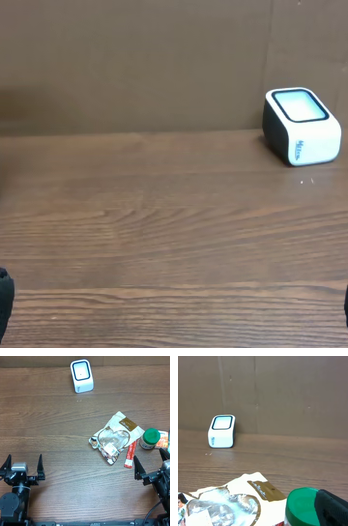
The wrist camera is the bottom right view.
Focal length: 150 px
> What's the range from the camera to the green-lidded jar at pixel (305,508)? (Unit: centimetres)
Approximately 20.3 cm.
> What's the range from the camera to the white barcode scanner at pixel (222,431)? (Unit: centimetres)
Approximately 54.6 cm.
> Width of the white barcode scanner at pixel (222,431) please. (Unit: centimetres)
Approximately 9.5 cm.
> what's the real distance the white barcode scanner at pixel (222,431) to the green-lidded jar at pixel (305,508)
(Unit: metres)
Approximately 0.397 m.
